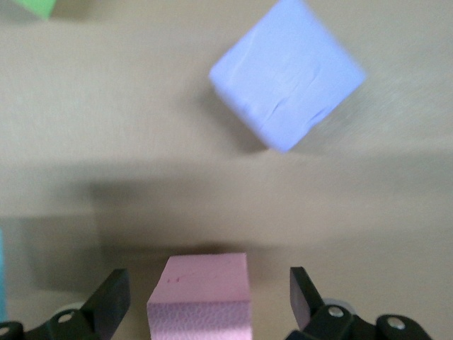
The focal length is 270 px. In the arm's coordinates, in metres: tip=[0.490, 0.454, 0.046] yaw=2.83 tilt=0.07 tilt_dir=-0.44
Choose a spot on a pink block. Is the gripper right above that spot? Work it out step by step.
Pink block: at (199, 301)
Where the gripper would land: (218, 240)
Offset right in the image ≈ -0.005 m
Offset up in the image ≈ -0.012 m
Image right, in the arm's axes = (cos(yaw), sin(yaw)) = (cos(2.83), sin(2.83)) = (-0.952, 0.307)
Image up, in the arm's axes = (-sin(yaw), cos(yaw)) = (-0.307, -0.952)
Move = offset right · image right + offset up · image up = -0.005 · (-0.952, 0.307) + (-0.012) · (-0.307, -0.952) = (0.008, 0.010) m
Goal = tip + move = (0.490, 0.454) + (0.008, 0.010) = (0.498, 0.464) m
Length of the move = √(0.008² + 0.010²) = 0.013 m
Lined up (within 0.02 m)? 0.013 < 0.02, so yes
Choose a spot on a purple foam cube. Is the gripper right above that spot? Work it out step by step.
Purple foam cube: at (287, 74)
Where the gripper would land: (218, 240)
Offset right in the image ≈ 0.043 m
Offset up in the image ≈ 0.112 m
Image right, in the arm's axes = (cos(yaw), sin(yaw)) = (cos(2.83), sin(2.83)) = (-0.952, 0.307)
Image up, in the arm's axes = (-sin(yaw), cos(yaw)) = (-0.307, -0.952)
Move = offset right · image right + offset up · image up = 0.043 · (-0.952, 0.307) + 0.112 · (-0.307, -0.952) = (-0.075, -0.093) m
Goal = tip + move = (0.490, 0.454) + (-0.075, -0.093) = (0.415, 0.361) m
Length of the move = √((-0.075)² + (-0.093)²) = 0.119 m
Lined up (within 0.02 m)? 0.119 ≥ 0.02, so no
